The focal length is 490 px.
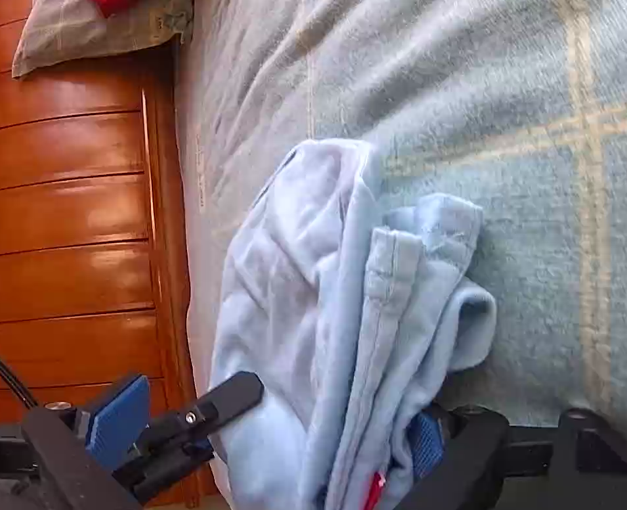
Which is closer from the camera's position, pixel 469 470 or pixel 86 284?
pixel 469 470

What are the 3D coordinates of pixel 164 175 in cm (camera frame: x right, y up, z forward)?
(-27.2, 14.7, 86.3)

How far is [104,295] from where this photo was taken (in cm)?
81.7

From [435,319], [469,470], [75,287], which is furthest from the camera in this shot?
[75,287]

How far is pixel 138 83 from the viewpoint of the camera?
0.867 metres

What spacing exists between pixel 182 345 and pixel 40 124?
50.9 centimetres

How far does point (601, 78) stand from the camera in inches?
3.60

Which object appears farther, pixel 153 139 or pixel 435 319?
pixel 153 139

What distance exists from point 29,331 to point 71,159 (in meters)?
0.330

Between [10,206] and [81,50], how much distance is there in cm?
32.3

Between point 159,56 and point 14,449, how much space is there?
0.948 metres

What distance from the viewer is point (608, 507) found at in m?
0.053

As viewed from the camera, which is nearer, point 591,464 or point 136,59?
point 591,464

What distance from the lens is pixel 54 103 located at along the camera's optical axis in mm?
825

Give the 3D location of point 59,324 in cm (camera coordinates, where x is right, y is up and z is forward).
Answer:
(-45.6, -12.3, 79.0)

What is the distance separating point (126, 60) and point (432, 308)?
933 mm

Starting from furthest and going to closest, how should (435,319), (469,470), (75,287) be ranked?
(75,287) → (435,319) → (469,470)

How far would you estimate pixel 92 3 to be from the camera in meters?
0.732

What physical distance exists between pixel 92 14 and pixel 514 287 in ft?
2.892

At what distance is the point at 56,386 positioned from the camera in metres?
0.775

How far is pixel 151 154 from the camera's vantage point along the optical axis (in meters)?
0.862

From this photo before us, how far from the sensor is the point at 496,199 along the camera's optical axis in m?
0.132

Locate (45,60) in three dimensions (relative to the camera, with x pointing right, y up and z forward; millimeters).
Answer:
(-515, 389, 799)
